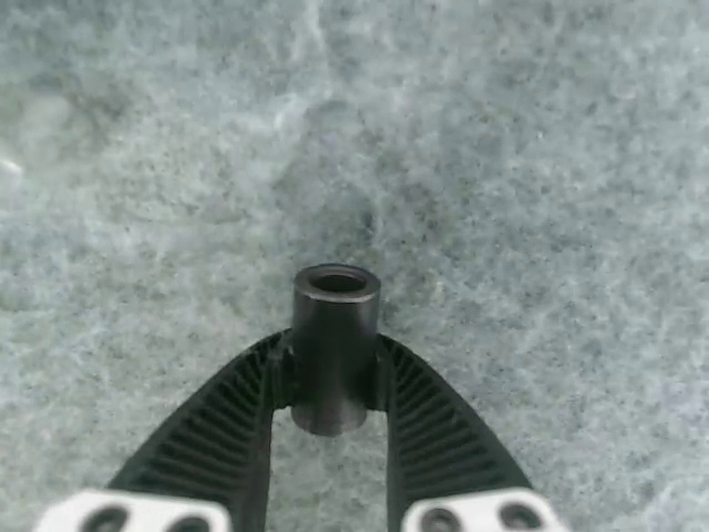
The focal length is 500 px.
Between the surface at (69, 241) and the surface at (383, 190), how far is it? Round it. Write numbers in words.
three inches
Between the surface at (314, 429) and the surface at (181, 319), how far is it? Round it. Write numbers in words.
two inches
Between the surface at (236, 367) and the surface at (503, 37), how far is it? Round it. Write numbers in words.
four inches
How much distance separates the camera from the surface at (314, 429)? Round it. Write numbers in words.
four inches
Which is nearer in depth, the surface at (236, 367) or the surface at (312, 216)?
the surface at (236, 367)
